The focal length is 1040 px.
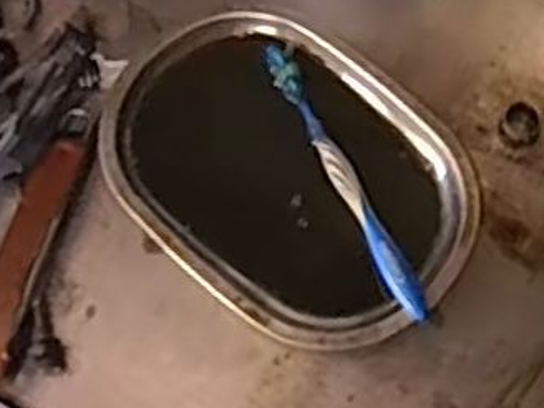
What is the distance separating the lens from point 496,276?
0.587 m

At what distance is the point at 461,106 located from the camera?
23.99 inches

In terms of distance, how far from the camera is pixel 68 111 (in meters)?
0.618

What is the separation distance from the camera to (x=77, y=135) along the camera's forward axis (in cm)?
62.2

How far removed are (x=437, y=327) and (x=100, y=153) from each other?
216 millimetres

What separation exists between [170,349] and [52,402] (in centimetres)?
6.8

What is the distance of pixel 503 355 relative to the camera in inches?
22.56

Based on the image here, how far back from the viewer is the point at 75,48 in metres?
0.606

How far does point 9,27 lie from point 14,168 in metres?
0.100

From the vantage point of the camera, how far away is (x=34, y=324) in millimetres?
591

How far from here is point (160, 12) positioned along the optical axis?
65.7 centimetres

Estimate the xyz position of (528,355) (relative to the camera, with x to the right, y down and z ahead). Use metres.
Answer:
(0.144, 0.085, 0.572)

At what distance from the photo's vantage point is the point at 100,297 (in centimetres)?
60.4

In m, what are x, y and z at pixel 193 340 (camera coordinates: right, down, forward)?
(-0.043, 0.076, 0.588)

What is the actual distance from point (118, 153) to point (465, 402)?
241mm

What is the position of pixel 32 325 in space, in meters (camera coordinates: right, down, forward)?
(-0.130, 0.067, 0.590)

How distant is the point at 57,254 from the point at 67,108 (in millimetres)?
84

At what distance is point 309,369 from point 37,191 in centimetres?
18.4
